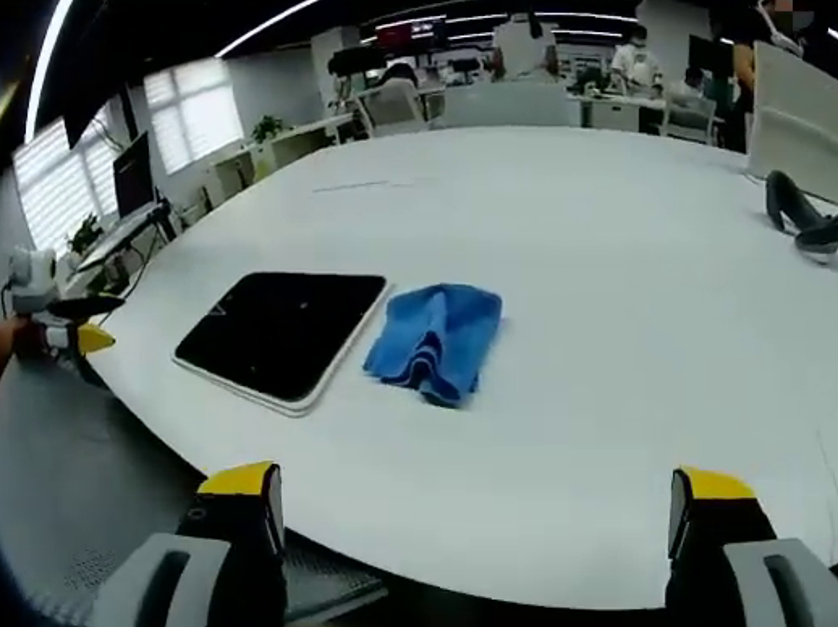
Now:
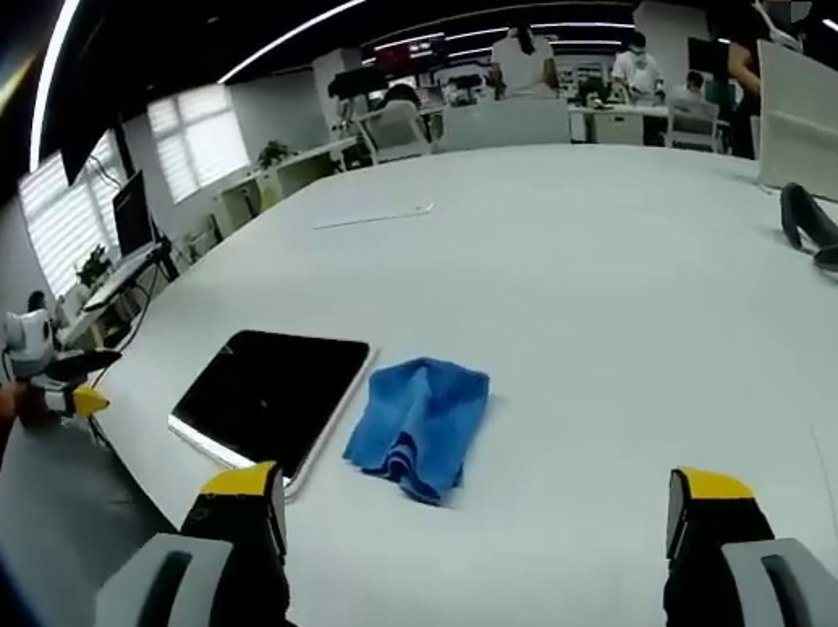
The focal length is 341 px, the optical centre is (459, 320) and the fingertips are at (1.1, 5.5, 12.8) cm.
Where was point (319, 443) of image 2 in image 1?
[336, 361]
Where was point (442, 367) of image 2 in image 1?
[459, 291]
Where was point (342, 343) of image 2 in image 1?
[357, 278]
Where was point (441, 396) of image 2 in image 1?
[457, 315]
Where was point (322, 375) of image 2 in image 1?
[336, 307]
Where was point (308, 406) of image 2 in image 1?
[321, 335]
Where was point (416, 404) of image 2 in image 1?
[435, 321]
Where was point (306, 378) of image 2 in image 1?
[319, 311]
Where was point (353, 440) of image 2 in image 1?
[373, 352]
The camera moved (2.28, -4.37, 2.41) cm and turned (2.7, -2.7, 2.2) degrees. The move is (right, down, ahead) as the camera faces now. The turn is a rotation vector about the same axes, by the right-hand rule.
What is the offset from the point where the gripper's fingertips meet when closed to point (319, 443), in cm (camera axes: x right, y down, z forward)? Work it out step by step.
Match in image 1: (336, 361)
Lens distortion: too large to triangulate
Depth ≈ 22.3 cm
Right of the camera ≈ -10.3 cm
Down from the camera ≈ 9.1 cm
Offset = (right, down, depth) - fingertips = (-10.3, 9.1, 22.3) - (1.1, 5.5, 12.8) = (-11.4, 3.6, 9.5) cm
Would the fingertips close on that exact spot? no
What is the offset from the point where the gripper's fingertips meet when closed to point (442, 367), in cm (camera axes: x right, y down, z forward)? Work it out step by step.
Match in image 1: (459, 291)
Lens distortion: small
Without the rotation = (459, 291) rotated by (-2.7, 2.7, -2.2) degrees = (474, 307)
Parallax in y = 307 - 367 = -60 px
Pixels from centre = 307 - 320 = -13 px
Depth = (focal length × move down - pixels from centre × move ahead) / parallax = (341 × (-4.37) - (-13) × 2.41) / (-60) = (-1490.17 - (-31.33)) / (-60) = -1458.84 / (-60) = 24.3 cm
Right of the camera = (x - centre x) × depth / focal length = (442 - 459) × 24.3 / 341 = -1.2 cm
Down from the camera = (y - centre y) × depth / focal length = (367 - 320) × 24.3 / 341 = 3.3 cm
Offset = (right, down, depth) - fingertips = (-1.2, 3.3, 24.3) - (1.1, 5.5, 12.8) = (-2.3, -2.2, 11.5) cm
Would the fingertips close on that exact spot? no
